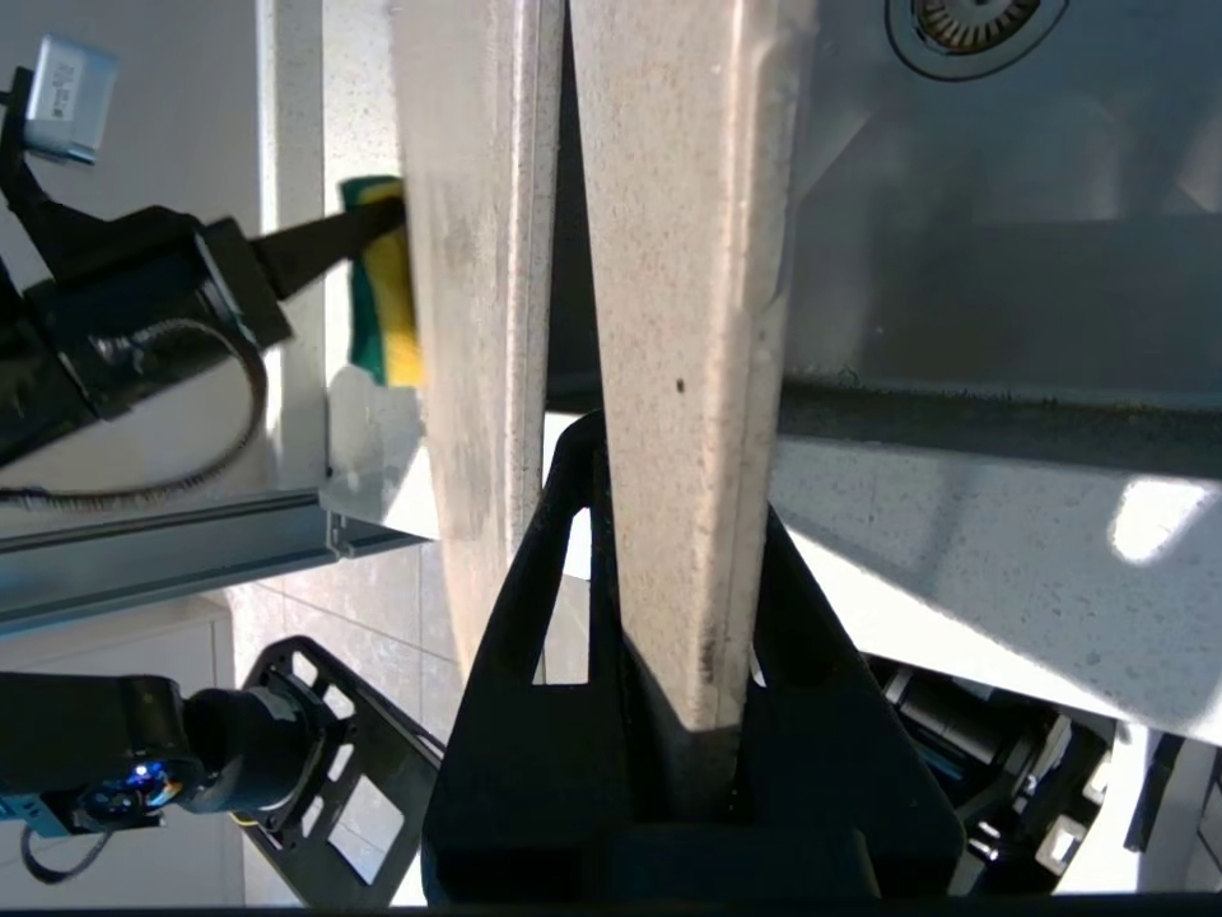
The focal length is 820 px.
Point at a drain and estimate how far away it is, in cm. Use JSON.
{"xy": [961, 40], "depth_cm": 51.4}
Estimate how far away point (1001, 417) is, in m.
0.442
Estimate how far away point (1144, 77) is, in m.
0.450
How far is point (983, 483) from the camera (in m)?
0.343
